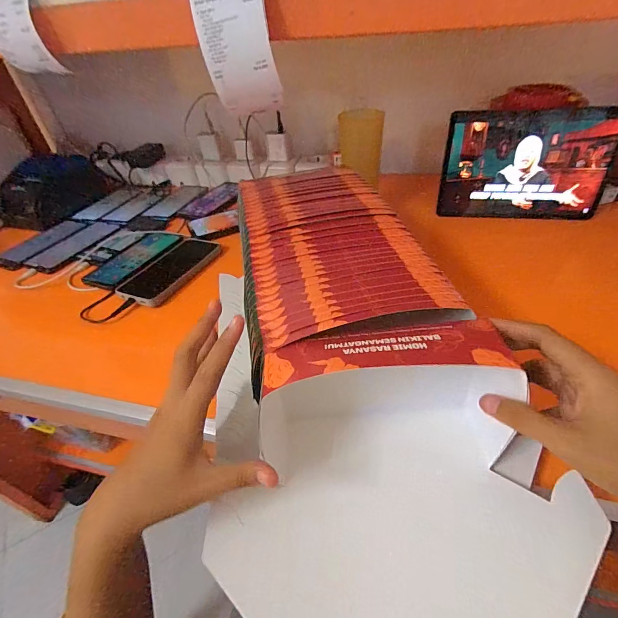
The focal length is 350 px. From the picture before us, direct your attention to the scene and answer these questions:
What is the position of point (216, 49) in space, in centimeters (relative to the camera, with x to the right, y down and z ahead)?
(-10.4, -29.2, 41.0)

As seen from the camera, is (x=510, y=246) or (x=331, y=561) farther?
(x=510, y=246)

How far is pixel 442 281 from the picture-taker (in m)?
0.305

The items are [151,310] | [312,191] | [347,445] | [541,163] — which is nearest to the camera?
[347,445]

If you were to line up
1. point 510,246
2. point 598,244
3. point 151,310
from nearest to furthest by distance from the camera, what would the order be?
1. point 151,310
2. point 598,244
3. point 510,246

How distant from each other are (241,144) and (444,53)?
0.440 m

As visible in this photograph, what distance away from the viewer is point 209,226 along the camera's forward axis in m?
0.659

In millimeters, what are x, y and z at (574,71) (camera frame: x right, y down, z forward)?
(496, -443, 664)

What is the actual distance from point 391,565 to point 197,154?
0.847 meters

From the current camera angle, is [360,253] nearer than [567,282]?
Yes

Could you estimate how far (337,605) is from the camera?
247mm

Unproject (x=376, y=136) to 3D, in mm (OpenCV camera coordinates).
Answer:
(111, -281, 583)

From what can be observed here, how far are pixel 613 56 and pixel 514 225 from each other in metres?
0.308

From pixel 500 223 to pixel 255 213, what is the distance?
55.7cm

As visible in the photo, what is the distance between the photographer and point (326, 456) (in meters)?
0.319

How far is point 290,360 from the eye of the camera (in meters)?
0.239

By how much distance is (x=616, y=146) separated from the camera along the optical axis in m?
0.526

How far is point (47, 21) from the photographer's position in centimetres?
46.1

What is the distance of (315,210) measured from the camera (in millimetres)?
411

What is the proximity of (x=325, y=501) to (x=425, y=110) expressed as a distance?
0.804 m

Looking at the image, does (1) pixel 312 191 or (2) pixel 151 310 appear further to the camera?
(2) pixel 151 310

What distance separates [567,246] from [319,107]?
23.05 inches

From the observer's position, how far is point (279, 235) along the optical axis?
1.233 ft
